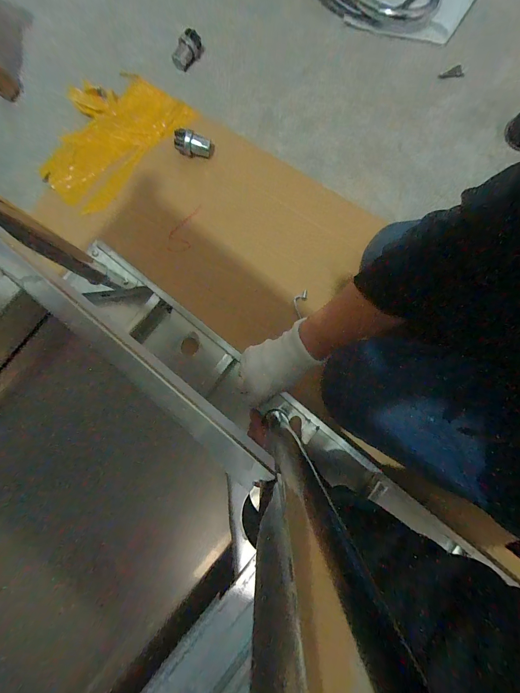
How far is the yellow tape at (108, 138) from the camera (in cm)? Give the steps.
Edge pixels: (165, 92), (60, 197)
Actual size ≈ 29.3 cm
Size in the image = √((165 - 60)² + (197 - 92)²) = 148 px
Focal length ≈ 300 px
Distance = focal length × actual size / size in the image = 300 × 29.3 / 148 = 59.4 cm
